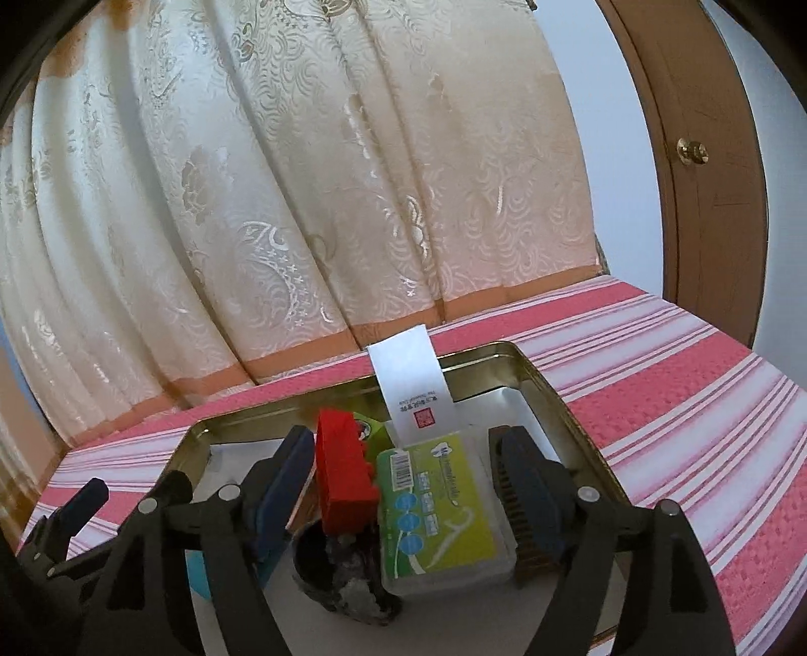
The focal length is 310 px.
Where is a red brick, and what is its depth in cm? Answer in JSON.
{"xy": [343, 480], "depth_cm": 12.5}
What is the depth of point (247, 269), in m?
0.311
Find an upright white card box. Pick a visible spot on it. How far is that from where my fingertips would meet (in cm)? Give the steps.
Where the fingertips would meet: at (409, 432), depth ≈ 12.9 cm
Upright white card box: at (414, 389), depth ≈ 19.3 cm
Ahead = object depth − fingertip depth = 19.3 − 12.9 = 6.4 cm
Right of the fingertips ≈ 0.3 cm
Down from the fingertips ≈ -1.0 cm
Straight-line distance = √(ahead² + right² + down²) = √(6.4² + 0.3² + (-1.0)²) = 6.5 cm
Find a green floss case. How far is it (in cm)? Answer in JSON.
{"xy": [444, 510], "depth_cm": 11.4}
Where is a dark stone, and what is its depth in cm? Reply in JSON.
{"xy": [343, 570], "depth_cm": 11.3}
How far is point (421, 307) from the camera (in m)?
0.371
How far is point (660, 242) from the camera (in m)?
0.439
